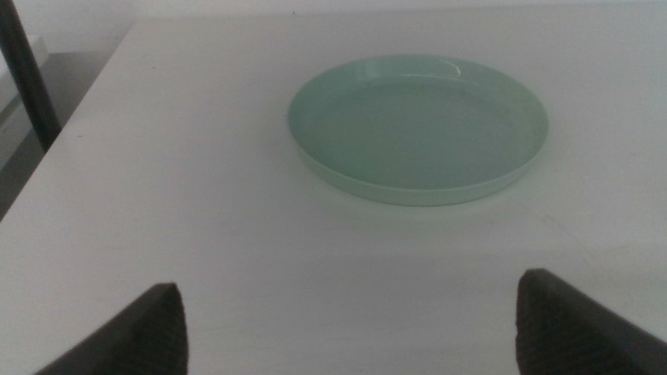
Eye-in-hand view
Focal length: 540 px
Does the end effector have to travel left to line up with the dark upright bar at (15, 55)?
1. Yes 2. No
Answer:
1
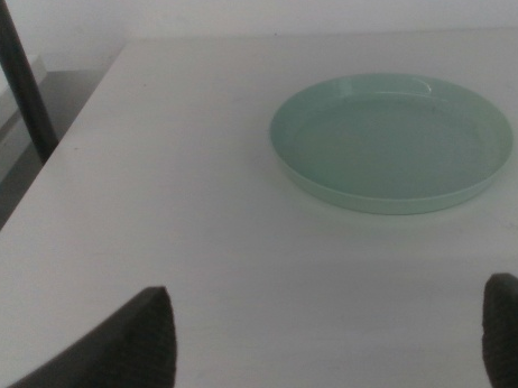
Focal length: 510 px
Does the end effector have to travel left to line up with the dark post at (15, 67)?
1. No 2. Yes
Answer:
2
